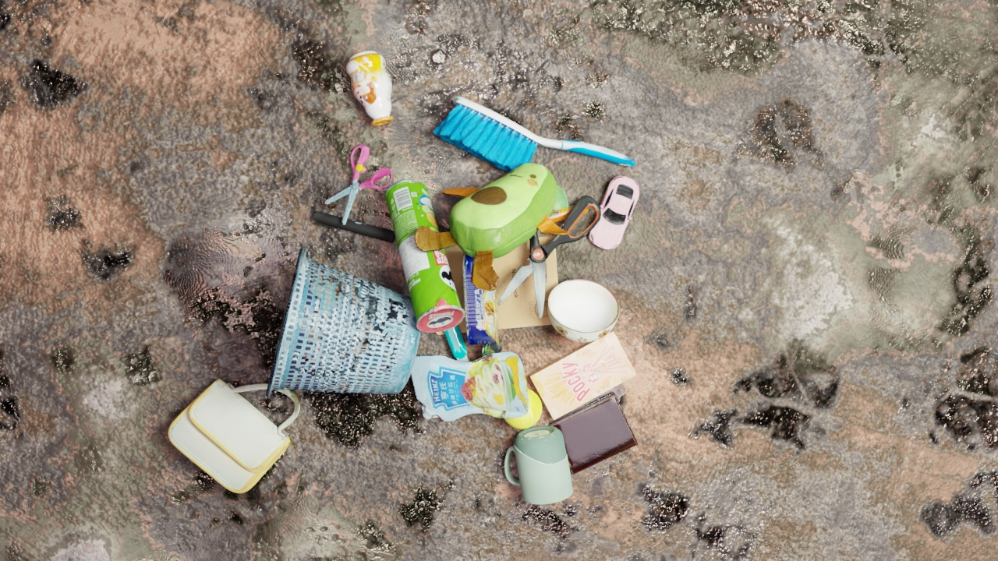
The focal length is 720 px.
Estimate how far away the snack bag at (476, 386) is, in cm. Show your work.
Endpoints: (414, 390), (527, 385)
Physical size ≈ 18.1 cm
Apparent size = √((527 − 414)² + (390 − 385)²) = 113 px
Distance = focal length × physical size / apparent size = 720 × 18.1 / 113 = 115.3 cm
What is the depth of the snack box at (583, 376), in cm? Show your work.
Endpoints: (541, 398), (625, 353)
Physical size ≈ 15.8 cm
Apparent size = √((625 − 541)² + (398 − 353)²) = 95 px
Distance = focal length × physical size / apparent size = 720 × 15.8 / 95 = 119.7 cm
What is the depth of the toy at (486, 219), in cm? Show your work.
Endpoints: (551, 173), (471, 279)
Physical size ≈ 19.6 cm
Apparent size = √((551 − 471)² + (279 − 173)²) = 133 px
Distance = focal length × physical size / apparent size = 720 × 19.6 / 133 = 106.1 cm
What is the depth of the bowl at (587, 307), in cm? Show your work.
Endpoints: (548, 311), (618, 311)
Physical size ≈ 11.3 cm
Apparent size = 618 − 548 = 70 px
Distance = focal length × physical size / apparent size = 720 × 11.3 / 70 = 116.2 cm
